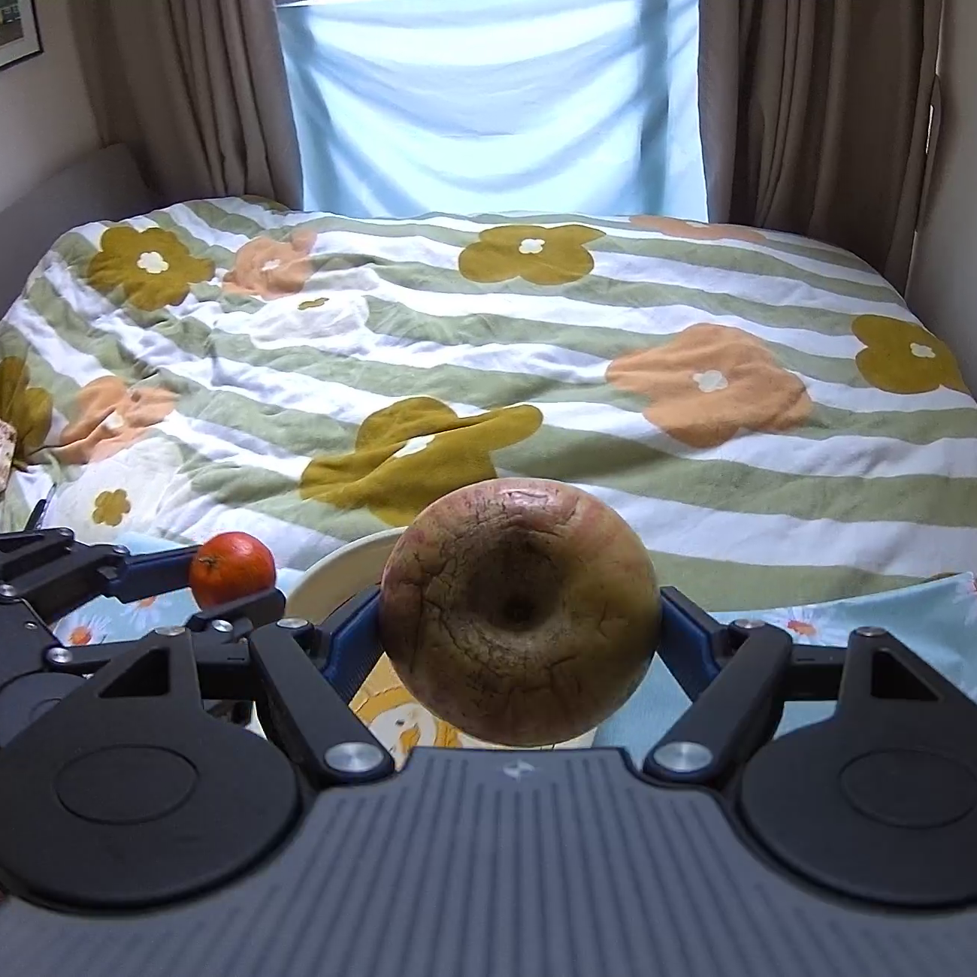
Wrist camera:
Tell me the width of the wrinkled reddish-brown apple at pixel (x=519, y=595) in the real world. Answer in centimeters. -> Around 6.1 centimeters across.
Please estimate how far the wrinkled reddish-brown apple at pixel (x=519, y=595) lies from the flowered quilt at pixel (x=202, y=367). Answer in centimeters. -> About 99.6 centimeters.
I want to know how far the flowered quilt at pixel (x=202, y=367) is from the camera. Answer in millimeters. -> The camera is 901 millimeters from the flowered quilt at pixel (x=202, y=367).
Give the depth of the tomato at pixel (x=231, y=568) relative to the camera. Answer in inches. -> Roughly 7.9 inches from the viewpoint.
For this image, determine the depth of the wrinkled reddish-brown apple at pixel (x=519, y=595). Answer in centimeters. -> It's about 11.3 centimeters away.
